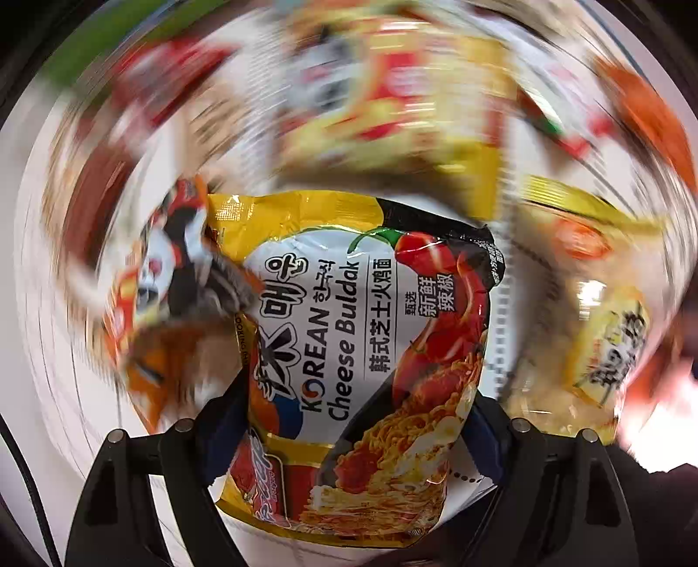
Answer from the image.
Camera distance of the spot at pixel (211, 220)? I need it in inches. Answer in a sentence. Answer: Relative to the camera, the spot at pixel (211, 220) sits at a depth of 3.2 in.
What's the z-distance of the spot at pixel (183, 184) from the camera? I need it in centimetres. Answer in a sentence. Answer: The distance from the camera to the spot at pixel (183, 184) is 8.2 cm.
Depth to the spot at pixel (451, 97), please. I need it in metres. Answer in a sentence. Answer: The depth of the spot at pixel (451, 97) is 0.069 m.
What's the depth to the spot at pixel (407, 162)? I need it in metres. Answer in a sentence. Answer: Relative to the camera, the spot at pixel (407, 162) sits at a depth of 0.083 m.
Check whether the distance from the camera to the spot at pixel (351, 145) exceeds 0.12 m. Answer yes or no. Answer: No
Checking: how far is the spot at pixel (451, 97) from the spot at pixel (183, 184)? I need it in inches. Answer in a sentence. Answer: The estimated distance from the spot at pixel (183, 184) to the spot at pixel (451, 97) is 4.1 in.
